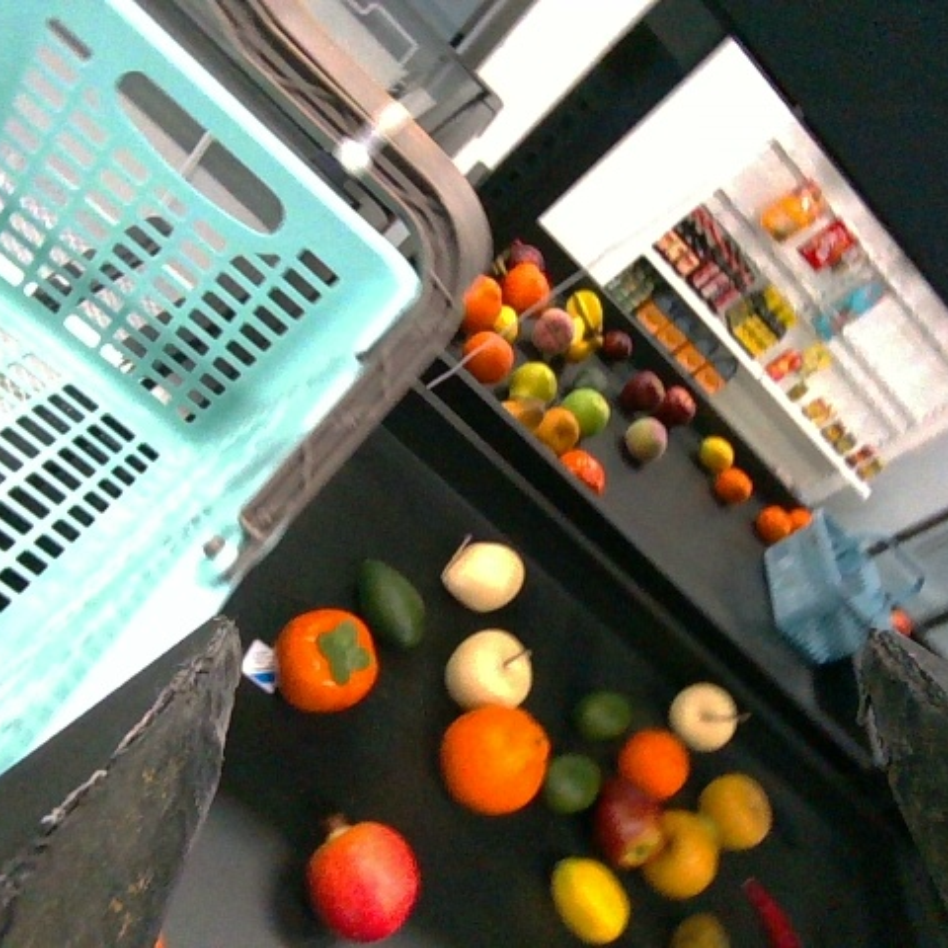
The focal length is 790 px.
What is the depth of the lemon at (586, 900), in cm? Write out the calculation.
Real span: about 6.4 cm
Endpoints: (562, 915), (619, 881)
Span in pixels = sqrt((619 - 562)^2 + (915 - 881)^2) = 66 px
Distance from the camera = focal length * real span / span in pixels = 790 * 6.4 / 66 = 76.6 cm
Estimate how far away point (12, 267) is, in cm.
44.7
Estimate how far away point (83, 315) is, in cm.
45.9
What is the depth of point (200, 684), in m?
0.087
